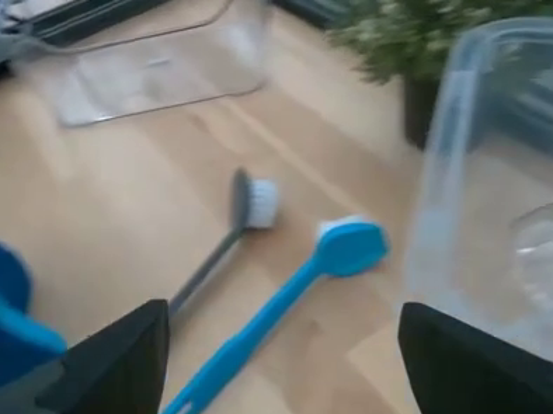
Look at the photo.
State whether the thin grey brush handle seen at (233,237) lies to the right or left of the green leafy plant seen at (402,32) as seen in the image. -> left
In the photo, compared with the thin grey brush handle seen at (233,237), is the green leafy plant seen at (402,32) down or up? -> up
